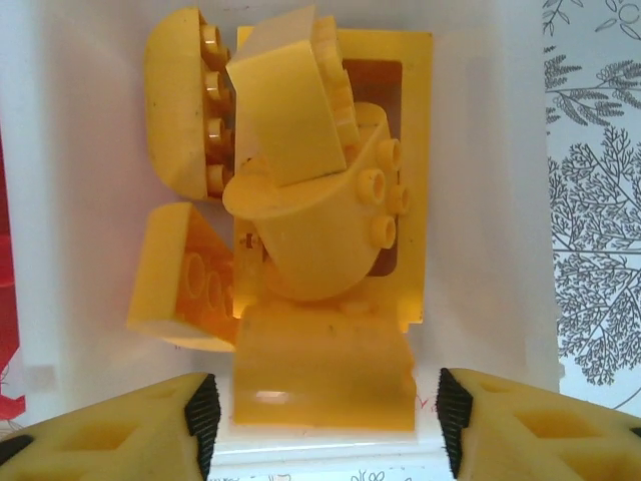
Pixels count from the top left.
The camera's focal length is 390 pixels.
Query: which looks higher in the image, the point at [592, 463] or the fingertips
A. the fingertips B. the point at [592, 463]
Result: A.
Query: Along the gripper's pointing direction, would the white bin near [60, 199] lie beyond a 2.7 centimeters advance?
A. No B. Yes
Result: A.
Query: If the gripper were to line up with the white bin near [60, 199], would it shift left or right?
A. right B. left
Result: B.
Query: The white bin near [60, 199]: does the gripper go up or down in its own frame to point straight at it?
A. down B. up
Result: B.
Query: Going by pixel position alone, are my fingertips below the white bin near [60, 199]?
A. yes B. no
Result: A.
